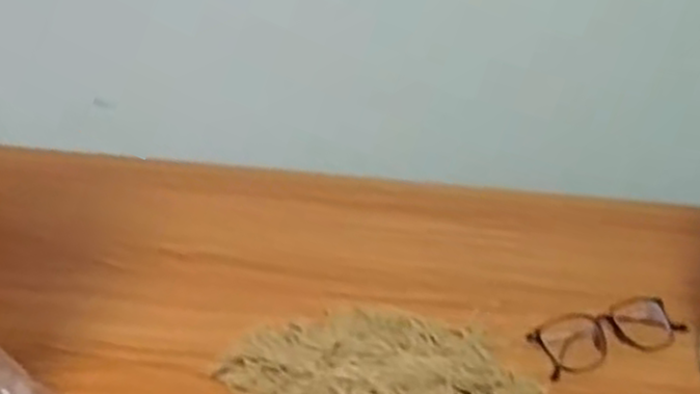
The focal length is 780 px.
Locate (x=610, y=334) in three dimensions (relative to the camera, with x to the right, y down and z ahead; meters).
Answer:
(0.225, 0.118, 0.647)

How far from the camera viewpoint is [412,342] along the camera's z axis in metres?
0.58

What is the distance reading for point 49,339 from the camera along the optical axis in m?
0.65

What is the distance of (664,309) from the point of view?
2.149ft

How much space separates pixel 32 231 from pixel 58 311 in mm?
94

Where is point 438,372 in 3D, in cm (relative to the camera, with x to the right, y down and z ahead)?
(6.3, 12.4, 53.7)

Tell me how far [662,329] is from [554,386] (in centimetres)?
12.1

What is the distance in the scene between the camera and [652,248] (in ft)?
2.25

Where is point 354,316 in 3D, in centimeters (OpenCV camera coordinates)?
(0.6, 10.1, 64.9)

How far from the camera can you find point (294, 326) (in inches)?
24.72

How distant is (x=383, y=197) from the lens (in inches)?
32.04

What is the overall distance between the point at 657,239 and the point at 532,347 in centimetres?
17.2

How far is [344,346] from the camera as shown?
570 millimetres

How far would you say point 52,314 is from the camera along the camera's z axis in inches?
26.83

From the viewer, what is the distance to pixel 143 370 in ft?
2.13
